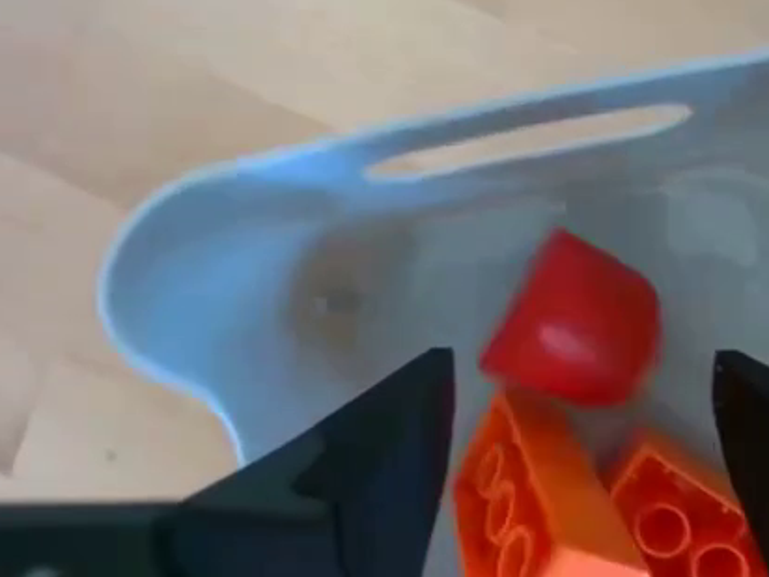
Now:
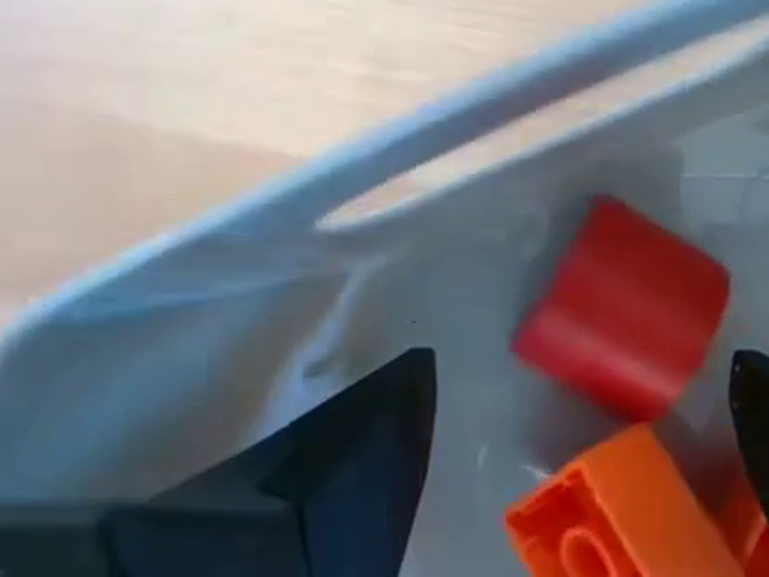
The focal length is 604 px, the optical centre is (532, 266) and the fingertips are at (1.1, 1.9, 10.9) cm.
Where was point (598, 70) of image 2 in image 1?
[562, 111]
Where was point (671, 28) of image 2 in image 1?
[612, 96]
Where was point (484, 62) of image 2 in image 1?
[491, 85]
